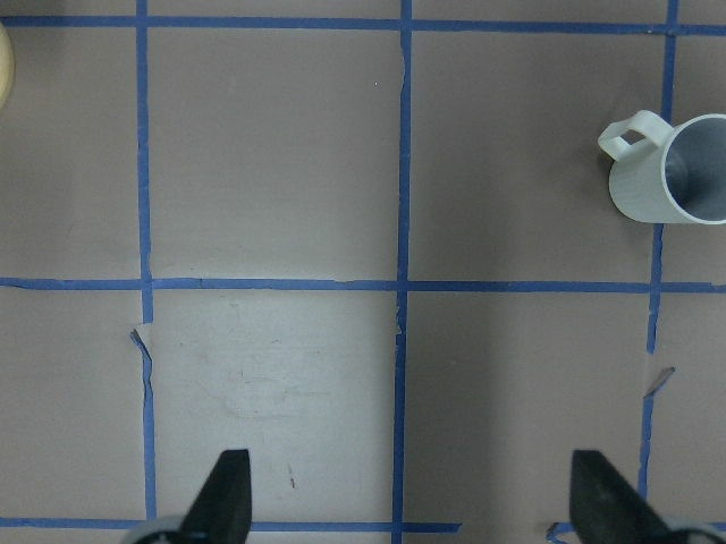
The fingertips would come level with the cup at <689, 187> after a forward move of 33.5 cm.
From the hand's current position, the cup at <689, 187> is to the right.
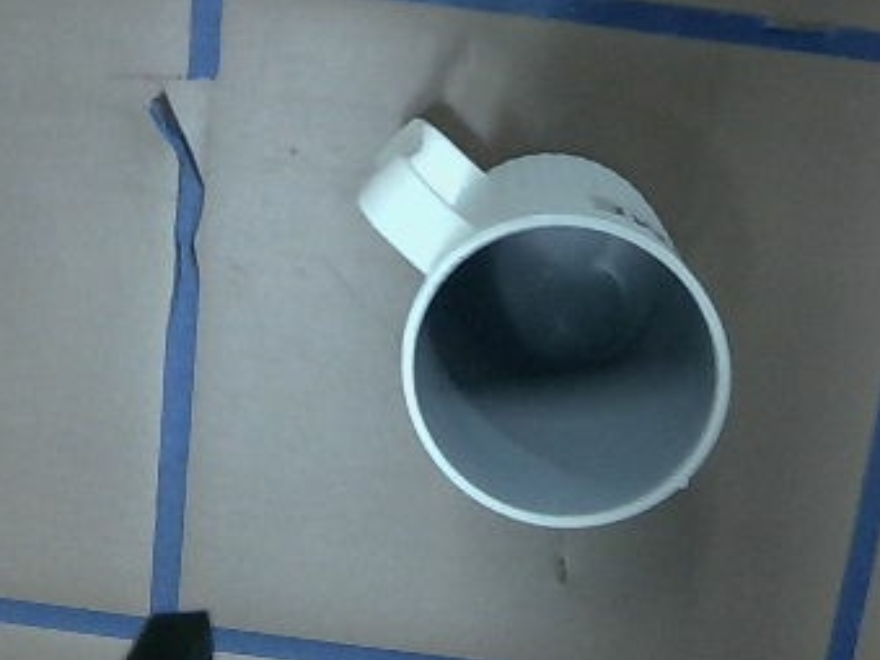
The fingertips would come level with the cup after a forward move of 23.9 cm.
